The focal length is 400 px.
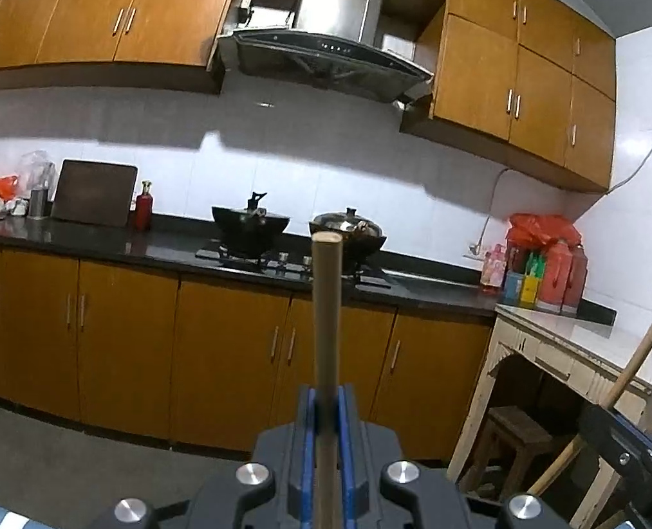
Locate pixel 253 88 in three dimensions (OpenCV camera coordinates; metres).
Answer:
(-0.343, -0.855, 1.753)

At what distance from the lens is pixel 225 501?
66 millimetres

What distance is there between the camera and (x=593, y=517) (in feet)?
2.308

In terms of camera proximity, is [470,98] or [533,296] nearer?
[470,98]

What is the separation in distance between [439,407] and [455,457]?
24.1 cm

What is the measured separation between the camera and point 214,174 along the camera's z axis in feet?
5.829

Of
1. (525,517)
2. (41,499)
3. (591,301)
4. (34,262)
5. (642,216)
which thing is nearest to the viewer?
(525,517)

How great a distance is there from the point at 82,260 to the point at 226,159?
841 millimetres

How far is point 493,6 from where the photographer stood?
1.480 meters

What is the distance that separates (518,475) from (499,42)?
5.947 feet

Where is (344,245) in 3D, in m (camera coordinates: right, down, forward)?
(0.071, -0.074, 1.554)

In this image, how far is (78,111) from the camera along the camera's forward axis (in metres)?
1.615

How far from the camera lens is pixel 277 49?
1.350 metres

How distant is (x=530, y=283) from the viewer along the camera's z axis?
185.3 centimetres

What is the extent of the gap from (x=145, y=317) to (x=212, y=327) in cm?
24.3

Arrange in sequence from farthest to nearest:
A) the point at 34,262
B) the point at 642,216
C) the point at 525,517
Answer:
the point at 642,216, the point at 34,262, the point at 525,517

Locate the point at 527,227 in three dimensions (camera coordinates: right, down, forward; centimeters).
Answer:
(107.3, -21.4, 191.6)

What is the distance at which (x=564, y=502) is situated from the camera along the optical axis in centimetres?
121.1

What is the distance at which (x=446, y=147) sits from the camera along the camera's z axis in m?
1.935

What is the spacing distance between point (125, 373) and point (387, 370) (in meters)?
0.983

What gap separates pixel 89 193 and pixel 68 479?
50.23 inches

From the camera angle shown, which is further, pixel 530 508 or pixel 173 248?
pixel 173 248
